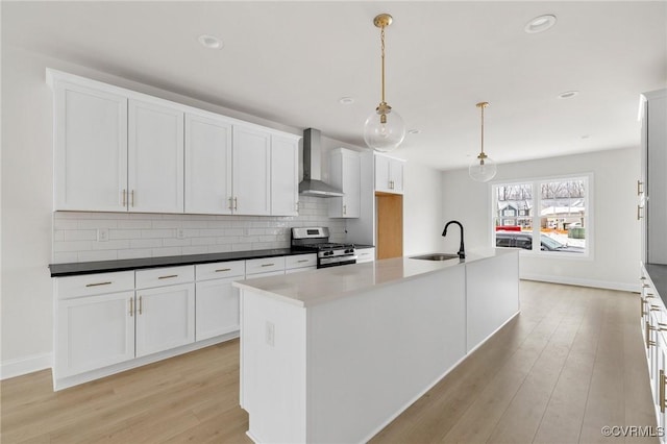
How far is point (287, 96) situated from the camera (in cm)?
351

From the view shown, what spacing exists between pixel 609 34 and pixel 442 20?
1300mm

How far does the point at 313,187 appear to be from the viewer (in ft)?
14.6

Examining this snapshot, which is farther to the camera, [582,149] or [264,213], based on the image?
[582,149]

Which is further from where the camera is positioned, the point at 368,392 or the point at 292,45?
the point at 292,45

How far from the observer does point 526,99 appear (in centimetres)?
353

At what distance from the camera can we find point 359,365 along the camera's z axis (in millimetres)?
1799

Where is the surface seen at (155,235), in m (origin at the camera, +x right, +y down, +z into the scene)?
(-1.89, 0.14, 3.34)

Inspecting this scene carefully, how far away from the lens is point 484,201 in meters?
7.61

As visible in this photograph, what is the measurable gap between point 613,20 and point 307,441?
10.7 ft

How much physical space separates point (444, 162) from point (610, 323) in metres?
4.28

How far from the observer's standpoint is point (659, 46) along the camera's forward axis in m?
2.48

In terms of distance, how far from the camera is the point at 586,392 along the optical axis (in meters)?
2.36

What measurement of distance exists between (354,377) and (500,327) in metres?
2.72

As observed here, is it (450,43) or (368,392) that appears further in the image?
(450,43)

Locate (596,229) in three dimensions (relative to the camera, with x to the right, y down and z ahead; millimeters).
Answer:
(5136, 153, 6129)

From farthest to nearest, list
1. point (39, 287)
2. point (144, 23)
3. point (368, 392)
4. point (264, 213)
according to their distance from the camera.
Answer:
point (264, 213)
point (39, 287)
point (144, 23)
point (368, 392)

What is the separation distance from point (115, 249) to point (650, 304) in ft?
14.7

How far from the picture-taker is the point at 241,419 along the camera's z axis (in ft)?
6.66

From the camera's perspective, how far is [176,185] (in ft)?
10.4

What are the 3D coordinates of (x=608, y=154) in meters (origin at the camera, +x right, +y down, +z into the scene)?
(5.23, -1.28, 5.98)

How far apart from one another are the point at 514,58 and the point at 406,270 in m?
2.04

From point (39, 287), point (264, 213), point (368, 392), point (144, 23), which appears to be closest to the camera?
point (368, 392)
